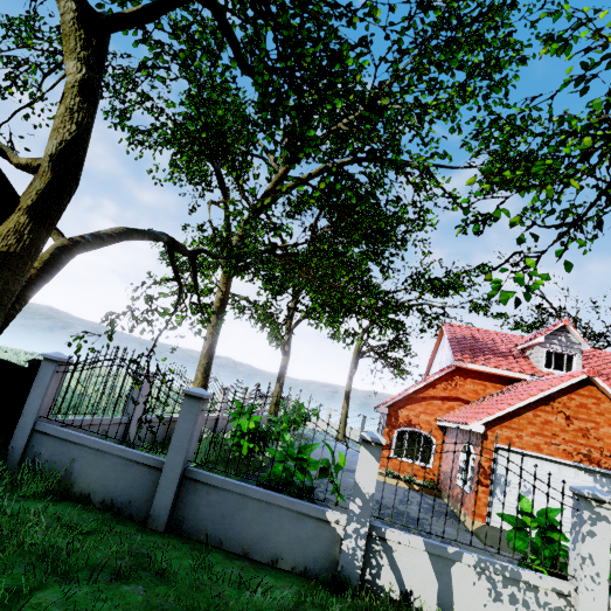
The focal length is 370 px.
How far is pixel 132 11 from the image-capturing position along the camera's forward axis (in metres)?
2.51

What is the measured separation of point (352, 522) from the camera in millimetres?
5909

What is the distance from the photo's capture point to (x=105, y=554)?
4.98 meters

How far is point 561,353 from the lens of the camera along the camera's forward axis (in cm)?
1893

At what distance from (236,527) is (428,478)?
47.7 ft

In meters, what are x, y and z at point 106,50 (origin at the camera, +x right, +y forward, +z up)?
(-1.48, 2.77, 1.89)

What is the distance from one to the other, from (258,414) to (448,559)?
18259 mm

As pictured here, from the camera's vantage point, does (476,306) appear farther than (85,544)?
Yes

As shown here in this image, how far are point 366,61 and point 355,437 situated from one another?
113 ft

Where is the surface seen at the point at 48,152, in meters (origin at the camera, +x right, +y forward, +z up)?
(-1.52, 2.19, 0.90)

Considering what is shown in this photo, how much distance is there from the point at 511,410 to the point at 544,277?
10.7 m

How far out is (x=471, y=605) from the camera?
18.0ft

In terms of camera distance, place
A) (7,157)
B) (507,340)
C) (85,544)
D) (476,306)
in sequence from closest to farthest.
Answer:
(7,157) < (85,544) < (507,340) < (476,306)

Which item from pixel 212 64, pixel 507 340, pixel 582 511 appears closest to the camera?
pixel 582 511

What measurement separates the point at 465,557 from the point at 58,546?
5.78m

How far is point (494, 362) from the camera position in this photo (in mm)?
18768

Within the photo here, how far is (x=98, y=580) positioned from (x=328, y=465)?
3837mm

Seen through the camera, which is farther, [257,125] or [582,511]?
[582,511]

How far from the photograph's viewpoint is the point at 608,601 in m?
5.17

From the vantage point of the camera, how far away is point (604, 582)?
5.23 m

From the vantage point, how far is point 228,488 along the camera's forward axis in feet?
21.1

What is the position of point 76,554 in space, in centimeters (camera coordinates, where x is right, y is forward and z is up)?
(-299, 481, -326)

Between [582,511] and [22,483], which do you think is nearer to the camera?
[582,511]
